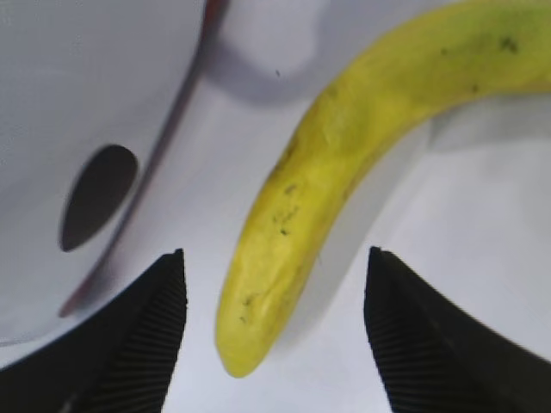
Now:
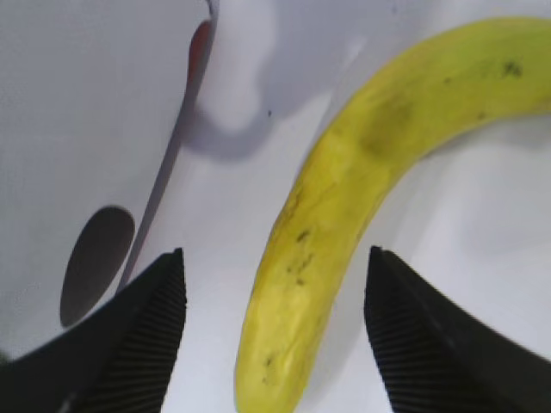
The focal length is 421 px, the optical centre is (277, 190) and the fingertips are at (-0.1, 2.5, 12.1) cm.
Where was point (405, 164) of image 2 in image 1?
[397, 131]
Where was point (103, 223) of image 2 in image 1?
[105, 160]
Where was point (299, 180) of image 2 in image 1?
[293, 136]
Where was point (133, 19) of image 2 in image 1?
out of view
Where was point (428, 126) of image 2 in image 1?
[421, 96]
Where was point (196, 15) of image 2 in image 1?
out of view
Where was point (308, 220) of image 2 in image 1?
[297, 174]
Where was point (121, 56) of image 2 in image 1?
out of view
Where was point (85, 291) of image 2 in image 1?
[85, 221]
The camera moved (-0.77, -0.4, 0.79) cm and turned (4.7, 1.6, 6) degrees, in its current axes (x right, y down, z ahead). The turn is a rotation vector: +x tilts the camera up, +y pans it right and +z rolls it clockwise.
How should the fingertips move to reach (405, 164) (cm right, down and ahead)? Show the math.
Match in image 1: (397, 131)
Lens distortion: small
With the camera's turn undone = (397, 131) rotated by (-4.7, -1.6, -6) degrees = (378, 155)
Shift in x = 378 − 405 = -27 px
Pixels from centre = 378 − 277 = 101 px
Depth = (focal length × move right − pixels from centre × move ahead) ÷ shift = (421 × (-0.77) − 101 × 0.79) ÷ (-27) = (-324.17 − 79.79) ÷ (-27) = -403.96 ÷ (-27) = 15.0 cm
Right of the camera = (x − centre x) × depth ÷ focal length = (405 − 277) × 15.0 ÷ 421 = 4.6 cm
Down from the camera = (y − centre y) × depth ÷ focal length = (164 − 190) × 15.0 ÷ 421 = -0.9 cm
From the fingertips = (right, down, depth) − fingertips = (4.6, -0.9, 15.0) − (-0.1, 2.5, 12.1) = (4.7, -3.4, 2.9) cm
Between the fingers? no
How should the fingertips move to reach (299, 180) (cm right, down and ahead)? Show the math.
Match in image 1: (293, 136)
Lens distortion: small
With the camera's turn undone = (293, 136) rotated by (-4.7, -1.6, -6) degrees = (277, 170)
Shift in x = 277 − 299 = -22 px
Pixels from centre = 277 − 277 = 0 px
Depth = (focal length × move right − pixels from centre × move ahead) ÷ shift = (421 × (-0.77) − 0 × 0.79) ÷ (-22) = (-324.17 − 0) ÷ (-22) = -324.17 ÷ (-22) = 14.7 cm
Right of the camera = (x − centre x) × depth ÷ focal length = (299 − 277) × 14.7 ÷ 421 = 0.8 cm
Down from the camera = (y − centre y) × depth ÷ focal length = (180 − 190) × 14.7 ÷ 421 = -0.3 cm
From the fingertips = (right, down, depth) − fingertips = (0.8, -0.3, 14.7) − (-0.1, 2.5, 12.1) = (0.9, -2.8, 2.6) cm
Between the fingers? no
